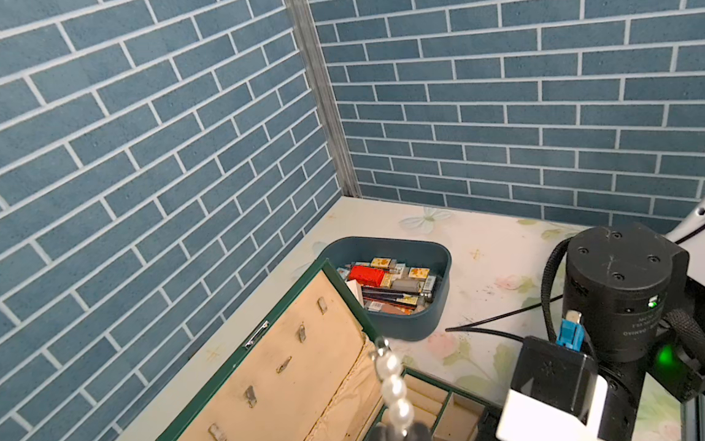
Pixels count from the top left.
which of the spot at [213, 50] and the spot at [25, 3] does the camera see from farther away
Answer:
spot at [213, 50]
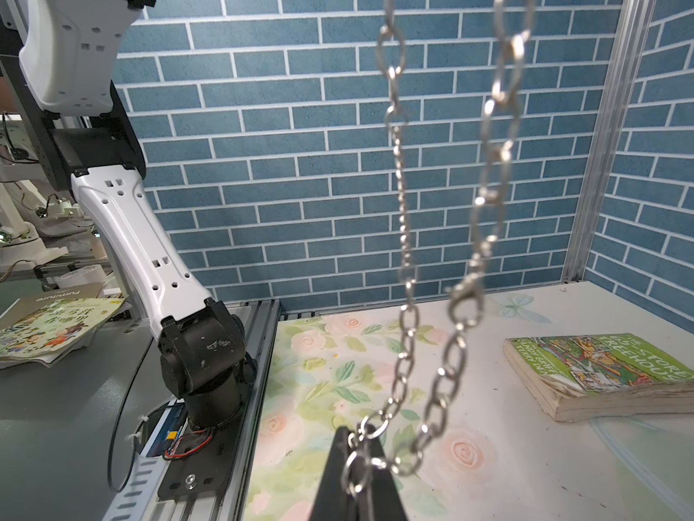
which of the spot at [358, 386] and the spot at [344, 312] does the camera see from farther away
Answer:
spot at [344, 312]
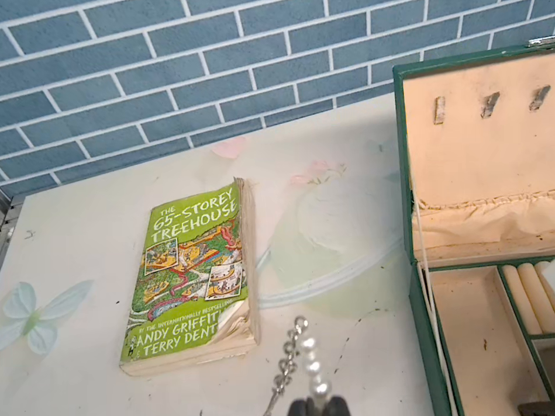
which of the book located at [190, 280] and the spot at [51, 76] does the camera see from farther away
Answer:
spot at [51, 76]
